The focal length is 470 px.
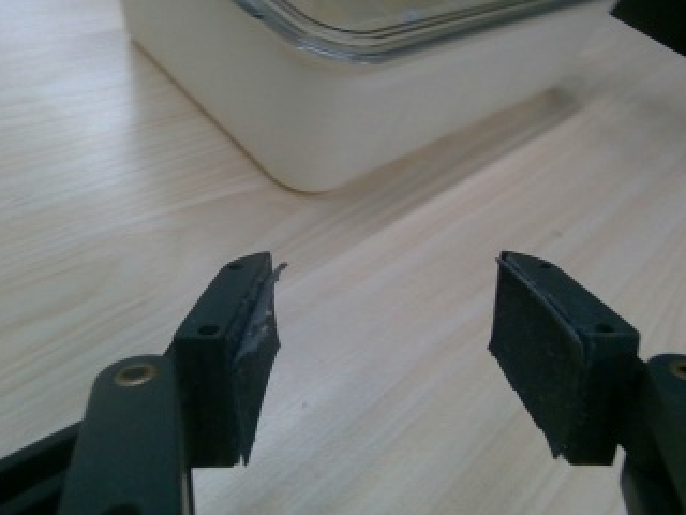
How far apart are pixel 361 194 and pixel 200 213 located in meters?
0.082

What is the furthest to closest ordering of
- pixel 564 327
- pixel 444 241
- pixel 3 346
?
pixel 444 241 > pixel 3 346 > pixel 564 327

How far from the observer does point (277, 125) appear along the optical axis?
0.674 feet

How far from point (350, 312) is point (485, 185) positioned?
0.423ft

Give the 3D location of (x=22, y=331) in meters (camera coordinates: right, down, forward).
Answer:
(-0.113, 0.026, 0.162)

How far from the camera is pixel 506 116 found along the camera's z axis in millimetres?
329

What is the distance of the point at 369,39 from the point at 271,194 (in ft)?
0.292

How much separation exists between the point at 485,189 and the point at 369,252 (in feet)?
0.308

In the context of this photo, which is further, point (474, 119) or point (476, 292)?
point (474, 119)

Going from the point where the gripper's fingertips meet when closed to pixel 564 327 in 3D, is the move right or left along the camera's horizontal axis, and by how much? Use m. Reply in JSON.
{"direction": "right", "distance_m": 0.026}

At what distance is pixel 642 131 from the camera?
364mm

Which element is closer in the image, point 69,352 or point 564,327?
point 564,327

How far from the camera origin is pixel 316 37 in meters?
0.164

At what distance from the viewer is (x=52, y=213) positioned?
0.194 m

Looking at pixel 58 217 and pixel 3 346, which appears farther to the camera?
pixel 58 217

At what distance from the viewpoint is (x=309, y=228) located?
0.725 ft

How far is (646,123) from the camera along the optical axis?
37.7cm

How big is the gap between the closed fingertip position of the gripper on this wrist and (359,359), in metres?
0.078

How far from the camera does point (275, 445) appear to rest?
0.158 metres

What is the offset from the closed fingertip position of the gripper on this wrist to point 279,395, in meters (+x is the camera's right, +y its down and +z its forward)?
(-0.032, 0.043, 0.055)

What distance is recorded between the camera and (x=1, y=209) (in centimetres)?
19.0

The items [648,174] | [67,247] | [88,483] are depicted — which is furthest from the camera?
[648,174]

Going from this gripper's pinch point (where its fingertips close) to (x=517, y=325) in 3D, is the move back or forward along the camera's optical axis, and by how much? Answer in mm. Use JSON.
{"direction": "back", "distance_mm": 25}

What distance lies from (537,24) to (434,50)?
97 mm

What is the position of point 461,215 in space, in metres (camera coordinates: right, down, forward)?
(0.064, -0.023, 0.252)

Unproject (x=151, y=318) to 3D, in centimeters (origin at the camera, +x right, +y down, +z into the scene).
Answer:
(-7.3, 2.3, 17.6)

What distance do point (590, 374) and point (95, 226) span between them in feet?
0.629
